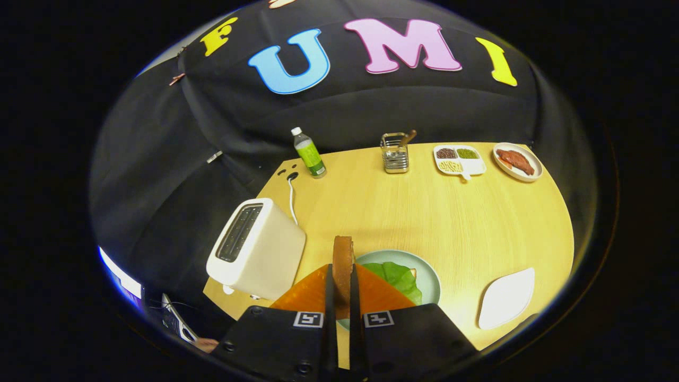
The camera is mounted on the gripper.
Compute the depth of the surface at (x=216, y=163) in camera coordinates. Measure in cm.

Approx. 84.0cm.

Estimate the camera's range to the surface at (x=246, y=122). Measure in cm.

Approx. 69.7cm.

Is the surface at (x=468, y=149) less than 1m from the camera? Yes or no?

Yes.

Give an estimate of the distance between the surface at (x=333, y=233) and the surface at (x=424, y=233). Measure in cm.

Approx. 21.0cm.

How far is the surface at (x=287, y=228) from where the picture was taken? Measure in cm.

Approx. 33.7cm.

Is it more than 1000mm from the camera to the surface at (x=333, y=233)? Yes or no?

No.

